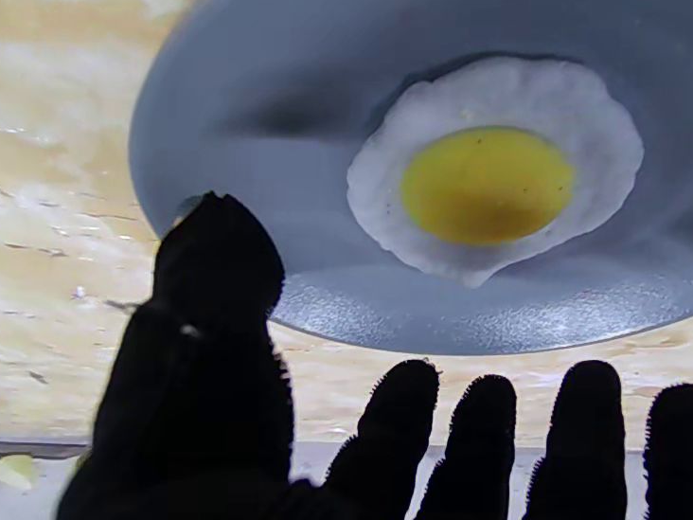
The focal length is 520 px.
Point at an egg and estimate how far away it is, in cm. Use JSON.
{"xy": [491, 171], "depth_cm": 13.2}
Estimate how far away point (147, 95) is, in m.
0.100
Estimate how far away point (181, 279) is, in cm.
8.0
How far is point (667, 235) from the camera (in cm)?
16.0
